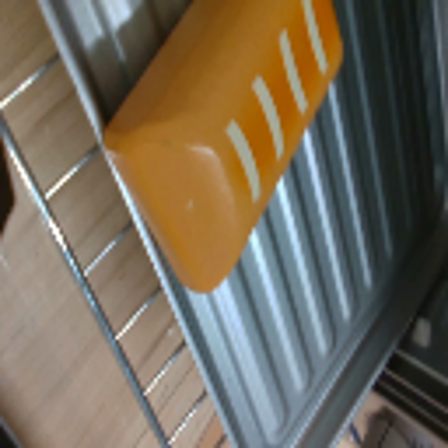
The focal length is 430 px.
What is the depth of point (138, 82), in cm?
14.5
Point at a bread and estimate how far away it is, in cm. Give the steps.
Pixel: (218, 131)
Edges: (141, 81), (289, 160)
Size in the image = √((289 - 141)² + (160 - 81)²) = 168 px
Actual size ≈ 5.2 cm
Distance from the camera = focal length × actual size / size in the image = 430 × 5.2 / 168 = 13.3 cm
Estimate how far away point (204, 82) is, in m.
0.128
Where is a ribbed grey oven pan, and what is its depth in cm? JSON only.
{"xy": [334, 299], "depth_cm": 23.2}
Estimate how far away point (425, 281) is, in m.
0.267
